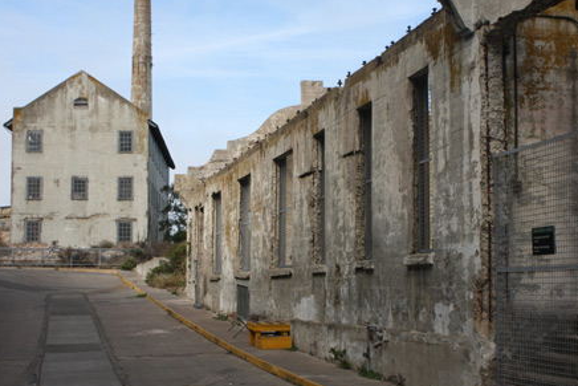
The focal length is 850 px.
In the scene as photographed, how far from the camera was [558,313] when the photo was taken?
31.8ft

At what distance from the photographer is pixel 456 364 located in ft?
35.1

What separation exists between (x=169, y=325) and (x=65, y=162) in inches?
1168

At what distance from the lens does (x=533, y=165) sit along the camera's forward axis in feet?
33.8

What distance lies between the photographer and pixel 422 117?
41.0ft

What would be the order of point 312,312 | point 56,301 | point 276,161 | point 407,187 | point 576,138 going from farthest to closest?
1. point 56,301
2. point 276,161
3. point 312,312
4. point 407,187
5. point 576,138

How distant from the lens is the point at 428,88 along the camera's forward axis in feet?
39.0

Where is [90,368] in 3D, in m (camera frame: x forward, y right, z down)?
(16.06, -3.72, 3.28)

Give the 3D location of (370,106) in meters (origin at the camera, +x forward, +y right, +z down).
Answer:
(14.19, 1.36, -1.44)

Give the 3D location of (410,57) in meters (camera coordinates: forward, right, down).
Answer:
(12.37, 1.76, -1.97)

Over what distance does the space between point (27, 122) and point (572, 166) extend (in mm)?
45450

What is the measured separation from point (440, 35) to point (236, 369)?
742cm

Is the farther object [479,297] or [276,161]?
[276,161]

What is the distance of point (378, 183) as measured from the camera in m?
13.5

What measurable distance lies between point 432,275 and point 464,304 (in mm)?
1034

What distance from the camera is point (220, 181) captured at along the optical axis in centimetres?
2641

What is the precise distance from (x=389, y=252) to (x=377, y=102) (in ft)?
7.99

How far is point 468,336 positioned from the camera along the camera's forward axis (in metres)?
10.4

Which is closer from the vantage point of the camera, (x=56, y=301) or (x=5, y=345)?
(x=5, y=345)

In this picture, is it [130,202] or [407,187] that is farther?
[130,202]

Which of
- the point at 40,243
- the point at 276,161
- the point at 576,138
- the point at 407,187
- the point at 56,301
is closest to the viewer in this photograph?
the point at 576,138

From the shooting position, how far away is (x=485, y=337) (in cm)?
1013

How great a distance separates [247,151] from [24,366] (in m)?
8.58
